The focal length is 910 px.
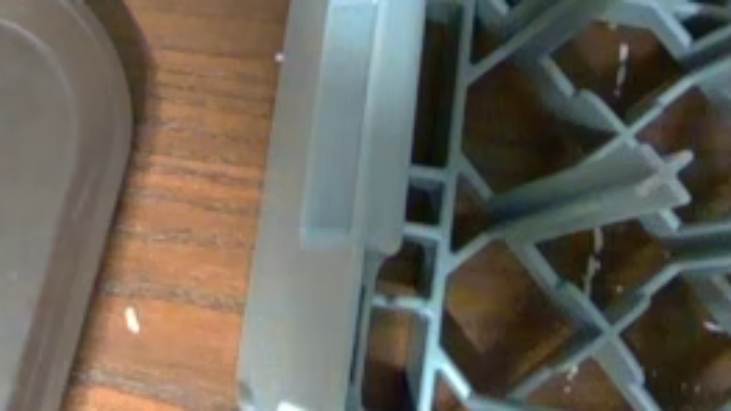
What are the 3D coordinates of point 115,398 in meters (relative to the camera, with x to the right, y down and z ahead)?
(-0.069, 0.053, 0.240)

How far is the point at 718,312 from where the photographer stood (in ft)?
0.880

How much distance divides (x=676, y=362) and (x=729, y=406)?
0.061ft

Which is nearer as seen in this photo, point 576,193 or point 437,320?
point 576,193

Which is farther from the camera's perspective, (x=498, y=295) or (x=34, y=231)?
(x=498, y=295)

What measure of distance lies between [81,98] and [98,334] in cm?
6.7

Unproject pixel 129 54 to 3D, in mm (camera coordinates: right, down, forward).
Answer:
(-68, -44, 253)

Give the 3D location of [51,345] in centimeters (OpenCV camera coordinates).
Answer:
(-8.5, 3.8, 23.4)

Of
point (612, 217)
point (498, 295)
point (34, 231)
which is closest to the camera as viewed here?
point (612, 217)

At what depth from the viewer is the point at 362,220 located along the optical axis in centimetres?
15.9

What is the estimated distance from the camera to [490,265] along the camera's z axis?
268mm

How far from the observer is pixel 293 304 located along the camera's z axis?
19.7 centimetres

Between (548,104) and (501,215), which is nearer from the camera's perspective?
(501,215)

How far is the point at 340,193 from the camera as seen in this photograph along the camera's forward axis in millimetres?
185

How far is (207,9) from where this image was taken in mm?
260

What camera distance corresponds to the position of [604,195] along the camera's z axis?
0.195 m

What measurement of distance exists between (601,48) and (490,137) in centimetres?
4.4

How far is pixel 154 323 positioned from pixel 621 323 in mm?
123

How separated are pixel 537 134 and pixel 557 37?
3.7 cm

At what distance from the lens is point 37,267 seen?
0.236 metres

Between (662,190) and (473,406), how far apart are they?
85 millimetres

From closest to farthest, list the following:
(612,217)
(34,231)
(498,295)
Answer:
(612,217)
(34,231)
(498,295)

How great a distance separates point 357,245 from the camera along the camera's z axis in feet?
0.522
